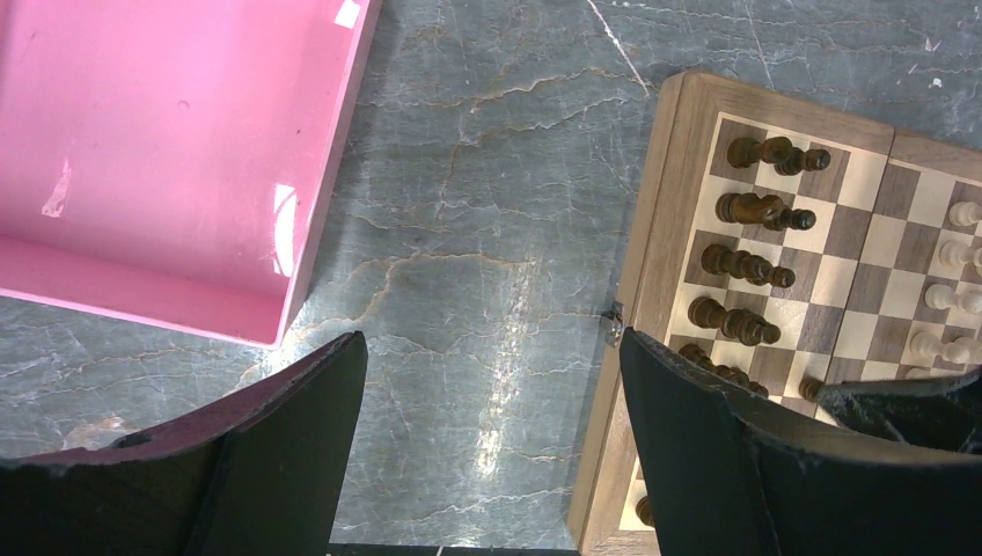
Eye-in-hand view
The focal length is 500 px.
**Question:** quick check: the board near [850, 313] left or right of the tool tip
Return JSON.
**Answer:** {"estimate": "right"}

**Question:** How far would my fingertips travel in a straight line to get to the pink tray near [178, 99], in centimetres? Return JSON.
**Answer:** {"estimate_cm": 19.6}

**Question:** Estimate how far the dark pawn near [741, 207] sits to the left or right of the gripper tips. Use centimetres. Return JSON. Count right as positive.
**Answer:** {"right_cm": 13.2}

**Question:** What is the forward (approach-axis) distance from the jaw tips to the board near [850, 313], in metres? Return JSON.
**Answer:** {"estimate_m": 0.101}

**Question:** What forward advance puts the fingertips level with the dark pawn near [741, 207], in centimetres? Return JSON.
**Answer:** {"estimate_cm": 11.8}

